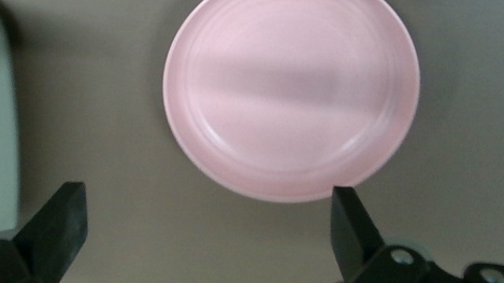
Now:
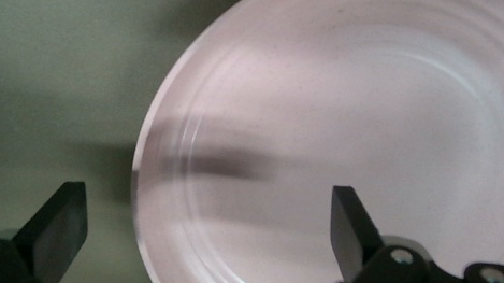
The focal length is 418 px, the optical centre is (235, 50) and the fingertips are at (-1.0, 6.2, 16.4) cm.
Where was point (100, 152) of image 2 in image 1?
[143, 68]
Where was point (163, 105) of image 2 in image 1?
[179, 42]
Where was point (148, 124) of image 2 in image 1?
[171, 54]
